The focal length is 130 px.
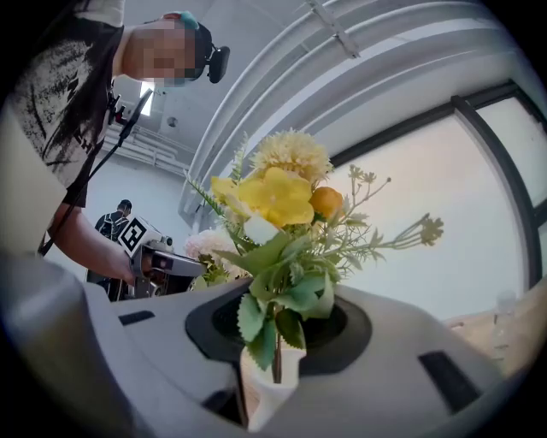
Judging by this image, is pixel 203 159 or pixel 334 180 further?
pixel 203 159

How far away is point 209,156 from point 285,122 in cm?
77.4

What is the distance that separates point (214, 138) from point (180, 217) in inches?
70.29

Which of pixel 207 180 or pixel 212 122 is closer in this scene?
pixel 212 122

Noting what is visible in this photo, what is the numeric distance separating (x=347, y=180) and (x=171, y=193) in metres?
2.67

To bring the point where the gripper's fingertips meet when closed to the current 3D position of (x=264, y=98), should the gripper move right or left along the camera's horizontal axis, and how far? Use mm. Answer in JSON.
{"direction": "left", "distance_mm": 62}

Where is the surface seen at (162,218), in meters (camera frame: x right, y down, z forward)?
(-1.922, 0.013, 1.789)

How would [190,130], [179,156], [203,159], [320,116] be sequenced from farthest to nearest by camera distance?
1. [179,156]
2. [190,130]
3. [203,159]
4. [320,116]

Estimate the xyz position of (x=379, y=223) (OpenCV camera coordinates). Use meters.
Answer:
(0.625, 0.035, 0.650)

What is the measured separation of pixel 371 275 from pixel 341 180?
66.6 cm

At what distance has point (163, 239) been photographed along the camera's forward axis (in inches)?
8.79

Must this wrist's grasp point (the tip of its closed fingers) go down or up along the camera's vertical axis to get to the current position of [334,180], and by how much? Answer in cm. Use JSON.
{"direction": "up", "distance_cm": 33.4}

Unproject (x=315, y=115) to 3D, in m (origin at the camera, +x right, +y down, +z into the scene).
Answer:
(0.278, -0.710, 0.732)

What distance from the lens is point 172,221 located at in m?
1.90

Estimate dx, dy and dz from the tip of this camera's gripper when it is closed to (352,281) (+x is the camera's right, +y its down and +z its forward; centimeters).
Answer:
(49.4, 35.3, 59.1)

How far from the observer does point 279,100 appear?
643mm

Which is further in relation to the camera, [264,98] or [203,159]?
[203,159]

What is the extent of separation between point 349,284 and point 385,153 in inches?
35.13

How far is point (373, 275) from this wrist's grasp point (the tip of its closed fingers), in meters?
0.83

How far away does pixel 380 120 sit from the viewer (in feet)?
1.77

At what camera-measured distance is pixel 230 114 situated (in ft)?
2.33

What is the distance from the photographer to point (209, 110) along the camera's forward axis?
1.42 meters

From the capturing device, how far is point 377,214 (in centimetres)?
66.8

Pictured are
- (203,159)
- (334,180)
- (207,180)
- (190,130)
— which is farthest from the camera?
(190,130)

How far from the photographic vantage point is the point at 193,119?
4.859 feet

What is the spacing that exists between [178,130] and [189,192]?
1176mm

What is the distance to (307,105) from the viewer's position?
27.32 inches
